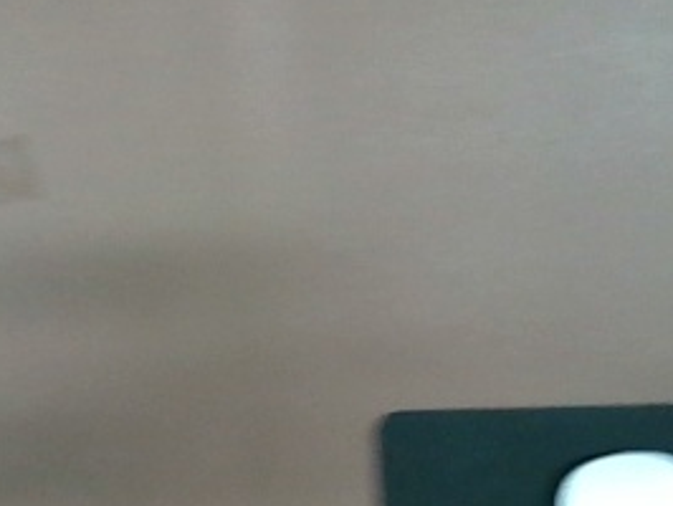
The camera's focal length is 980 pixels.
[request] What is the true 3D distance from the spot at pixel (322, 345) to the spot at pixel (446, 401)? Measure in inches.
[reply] about 2.3 in
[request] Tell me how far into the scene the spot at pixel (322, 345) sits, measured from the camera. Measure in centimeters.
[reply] about 43.0 cm
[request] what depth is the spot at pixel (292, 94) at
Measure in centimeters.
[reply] about 41.8 cm
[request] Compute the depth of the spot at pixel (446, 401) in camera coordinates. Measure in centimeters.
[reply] about 43.2 cm
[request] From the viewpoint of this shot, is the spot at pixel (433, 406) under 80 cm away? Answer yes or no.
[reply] yes
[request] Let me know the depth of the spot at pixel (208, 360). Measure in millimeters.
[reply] about 432 mm
